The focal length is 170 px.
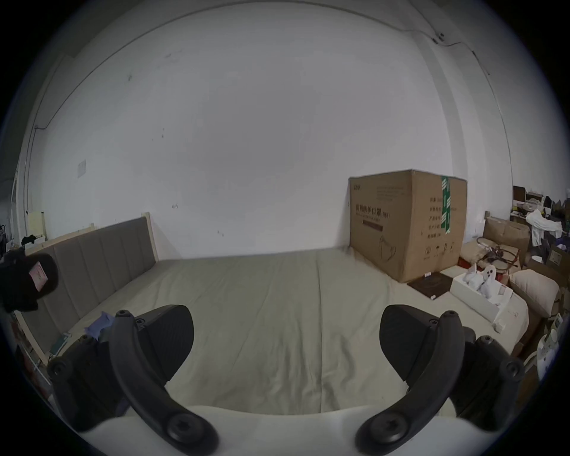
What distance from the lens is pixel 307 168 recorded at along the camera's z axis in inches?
42.71

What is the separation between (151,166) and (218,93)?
72.9 centimetres

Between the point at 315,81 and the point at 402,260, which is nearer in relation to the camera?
the point at 402,260

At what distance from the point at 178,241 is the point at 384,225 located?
1349 millimetres

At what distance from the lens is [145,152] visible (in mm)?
928

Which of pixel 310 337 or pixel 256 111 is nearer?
pixel 310 337

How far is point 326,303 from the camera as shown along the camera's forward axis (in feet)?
1.878

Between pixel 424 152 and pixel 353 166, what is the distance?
2.776 ft

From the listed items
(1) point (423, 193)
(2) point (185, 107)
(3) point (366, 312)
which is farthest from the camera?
(2) point (185, 107)

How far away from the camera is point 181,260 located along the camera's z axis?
1073 millimetres

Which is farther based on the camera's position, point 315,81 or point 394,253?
point 315,81

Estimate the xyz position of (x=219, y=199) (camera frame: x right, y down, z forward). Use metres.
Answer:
(-0.438, -0.195, 1.073)

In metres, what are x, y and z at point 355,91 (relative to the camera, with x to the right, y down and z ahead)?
(0.560, -1.078, 0.963)

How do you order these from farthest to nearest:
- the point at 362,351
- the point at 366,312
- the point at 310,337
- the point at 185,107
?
the point at 185,107
the point at 366,312
the point at 310,337
the point at 362,351

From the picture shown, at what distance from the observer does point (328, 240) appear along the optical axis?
1.205 metres

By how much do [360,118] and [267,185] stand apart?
890mm

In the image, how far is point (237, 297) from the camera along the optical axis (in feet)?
2.113

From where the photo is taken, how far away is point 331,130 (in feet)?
3.400

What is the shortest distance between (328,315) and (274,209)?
77.6 cm

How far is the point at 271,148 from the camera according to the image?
103.6cm

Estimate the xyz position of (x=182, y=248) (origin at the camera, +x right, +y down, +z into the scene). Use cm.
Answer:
(-77.2, 14.8, 111.2)

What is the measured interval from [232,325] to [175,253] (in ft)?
3.070

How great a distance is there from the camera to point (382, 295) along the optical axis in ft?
1.849
